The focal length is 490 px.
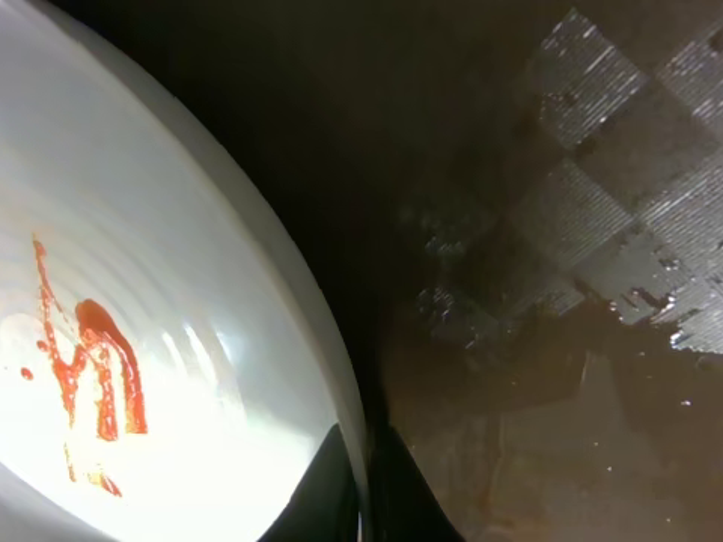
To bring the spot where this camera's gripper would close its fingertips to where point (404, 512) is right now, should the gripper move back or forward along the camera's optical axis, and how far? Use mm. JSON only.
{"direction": "back", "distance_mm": 34}

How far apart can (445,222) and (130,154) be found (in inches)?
2.09

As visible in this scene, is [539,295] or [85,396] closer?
[539,295]

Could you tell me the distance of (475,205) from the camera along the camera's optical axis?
0.237 ft

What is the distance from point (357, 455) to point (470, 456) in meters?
0.026

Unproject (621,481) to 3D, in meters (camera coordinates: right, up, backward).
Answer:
(0.046, -0.037, -0.085)

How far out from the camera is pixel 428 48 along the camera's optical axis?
65 mm

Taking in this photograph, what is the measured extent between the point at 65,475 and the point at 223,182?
0.406 feet

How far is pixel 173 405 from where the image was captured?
111 mm

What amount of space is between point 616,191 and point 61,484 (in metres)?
0.173

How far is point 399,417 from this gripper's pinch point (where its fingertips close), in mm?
9

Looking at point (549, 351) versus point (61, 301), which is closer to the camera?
point (549, 351)

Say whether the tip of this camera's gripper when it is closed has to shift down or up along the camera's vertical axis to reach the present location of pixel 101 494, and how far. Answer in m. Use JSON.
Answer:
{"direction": "down", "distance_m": 0.032}

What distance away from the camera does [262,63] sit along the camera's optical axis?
2.90 inches

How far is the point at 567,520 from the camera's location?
0.306ft

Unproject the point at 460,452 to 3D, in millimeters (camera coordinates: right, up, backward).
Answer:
(19, -35, -95)

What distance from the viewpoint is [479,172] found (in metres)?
0.070

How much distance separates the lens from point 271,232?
8.0 cm

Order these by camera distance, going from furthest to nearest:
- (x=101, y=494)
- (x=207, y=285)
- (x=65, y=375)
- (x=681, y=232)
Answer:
(x=101, y=494)
(x=65, y=375)
(x=207, y=285)
(x=681, y=232)

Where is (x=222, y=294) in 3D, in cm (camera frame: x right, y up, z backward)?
(-2.6, -0.4, -9.0)

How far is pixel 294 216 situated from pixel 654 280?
0.056m

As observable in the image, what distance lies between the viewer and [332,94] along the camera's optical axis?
0.236ft

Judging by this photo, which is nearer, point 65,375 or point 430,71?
point 430,71

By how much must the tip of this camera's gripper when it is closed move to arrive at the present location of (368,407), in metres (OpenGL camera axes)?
(0.001, 0.007, -0.002)

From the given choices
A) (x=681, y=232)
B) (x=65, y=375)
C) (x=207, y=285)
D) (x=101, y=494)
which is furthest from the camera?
(x=101, y=494)

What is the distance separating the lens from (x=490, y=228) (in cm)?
7.3

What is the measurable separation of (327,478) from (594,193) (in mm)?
54
